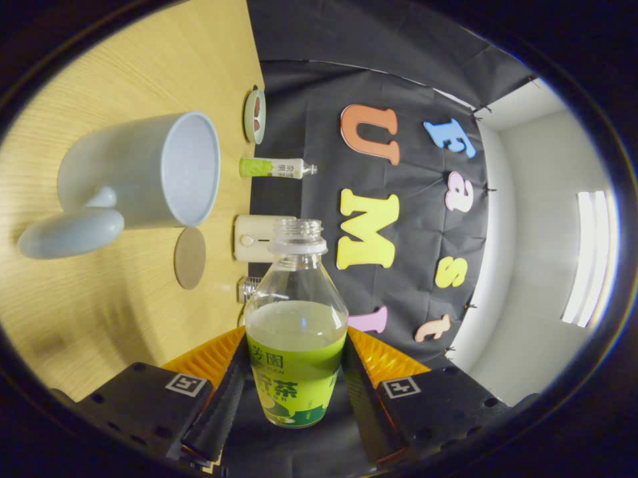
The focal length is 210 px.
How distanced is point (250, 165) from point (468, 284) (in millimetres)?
1356

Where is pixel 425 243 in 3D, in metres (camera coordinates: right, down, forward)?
(0.521, 0.021, 0.952)

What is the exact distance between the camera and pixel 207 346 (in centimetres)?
9.4

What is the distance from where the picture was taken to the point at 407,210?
899 mm

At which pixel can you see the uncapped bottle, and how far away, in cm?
(296, 345), 9.4 cm

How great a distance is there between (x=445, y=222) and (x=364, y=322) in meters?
0.69

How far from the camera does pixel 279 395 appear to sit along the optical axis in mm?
98

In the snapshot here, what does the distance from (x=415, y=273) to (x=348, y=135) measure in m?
0.78

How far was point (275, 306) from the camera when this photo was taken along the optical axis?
0.10 metres

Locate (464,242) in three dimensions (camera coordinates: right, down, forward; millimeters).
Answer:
(831, 18, 1004)

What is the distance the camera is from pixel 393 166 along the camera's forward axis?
2.780 ft

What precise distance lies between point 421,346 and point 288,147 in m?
1.44

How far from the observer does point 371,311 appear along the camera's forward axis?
3.074 ft

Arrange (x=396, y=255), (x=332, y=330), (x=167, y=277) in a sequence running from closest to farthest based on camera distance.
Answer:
(x=332, y=330) < (x=167, y=277) < (x=396, y=255)

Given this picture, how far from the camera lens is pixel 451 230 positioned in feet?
3.18

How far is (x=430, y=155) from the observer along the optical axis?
870 mm

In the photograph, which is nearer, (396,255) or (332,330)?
(332,330)

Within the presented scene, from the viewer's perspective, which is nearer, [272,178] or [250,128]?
[250,128]
